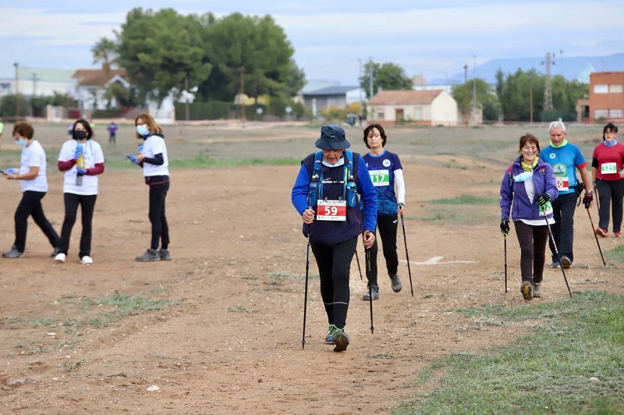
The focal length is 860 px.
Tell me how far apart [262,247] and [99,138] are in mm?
46277

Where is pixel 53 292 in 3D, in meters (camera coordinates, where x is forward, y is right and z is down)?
(11.22, -3.35, 1.11)

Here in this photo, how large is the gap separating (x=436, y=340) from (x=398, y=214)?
3.08 m

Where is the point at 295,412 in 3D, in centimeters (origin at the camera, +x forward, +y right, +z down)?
(605, -12, 144)

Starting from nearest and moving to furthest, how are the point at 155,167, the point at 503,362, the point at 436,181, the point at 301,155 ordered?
the point at 503,362, the point at 155,167, the point at 436,181, the point at 301,155

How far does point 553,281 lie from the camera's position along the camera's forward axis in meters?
10.9

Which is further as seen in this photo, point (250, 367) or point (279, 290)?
point (279, 290)

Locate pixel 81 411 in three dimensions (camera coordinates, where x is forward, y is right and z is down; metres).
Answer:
(6.21, -1.65, 1.46)

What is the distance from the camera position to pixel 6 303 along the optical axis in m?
10.6

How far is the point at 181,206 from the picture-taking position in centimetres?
2102

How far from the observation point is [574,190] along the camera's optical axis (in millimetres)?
11625

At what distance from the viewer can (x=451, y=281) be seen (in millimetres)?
11406

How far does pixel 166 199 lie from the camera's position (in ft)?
72.9

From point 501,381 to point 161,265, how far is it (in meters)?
7.99

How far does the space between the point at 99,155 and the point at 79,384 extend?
636cm

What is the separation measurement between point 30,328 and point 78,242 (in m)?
6.71

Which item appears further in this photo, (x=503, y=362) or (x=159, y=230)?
(x=159, y=230)

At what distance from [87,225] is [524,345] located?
7772 mm

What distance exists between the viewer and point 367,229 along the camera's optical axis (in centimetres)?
805

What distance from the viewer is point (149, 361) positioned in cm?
766

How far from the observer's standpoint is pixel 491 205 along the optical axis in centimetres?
2039

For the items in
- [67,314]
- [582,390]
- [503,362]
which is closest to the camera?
[582,390]

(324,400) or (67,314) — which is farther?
(67,314)
